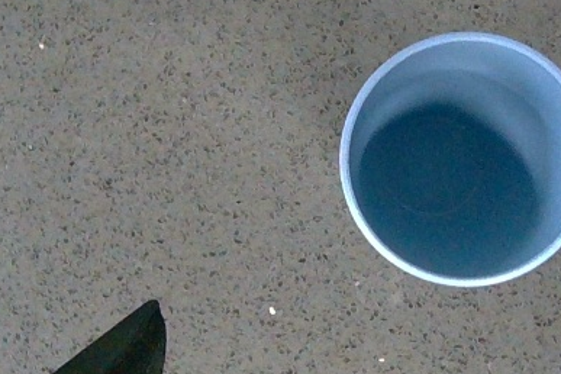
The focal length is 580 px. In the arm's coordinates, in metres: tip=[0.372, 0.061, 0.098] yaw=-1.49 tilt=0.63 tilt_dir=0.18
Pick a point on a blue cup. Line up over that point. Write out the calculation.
Blue cup: pixel (468, 150)
Spot straight below the gripper: (384, 285)
Offset right in the image ≈ 0.039 m
Offset up in the image ≈ 0.066 m
Image right, in the arm's axes = (cos(yaw), sin(yaw)) = (cos(-1.49), sin(-1.49)) = (0.081, -0.997)
Image up, in the arm's axes = (-sin(yaw), cos(yaw)) = (0.997, 0.081)
Move = offset right × image right + offset up × image up = 0.039 × (0.081, -0.997) + 0.066 × (0.997, 0.081) = (0.069, -0.034) m
New position = tip + move = (0.372, 0.061) + (0.069, -0.034) = (0.441, 0.027) m
Distance to move = √(0.069² + (-0.034)²) = 0.077 m
Lined up already (within 0.02 m)? 0.077 ≥ 0.02, so no
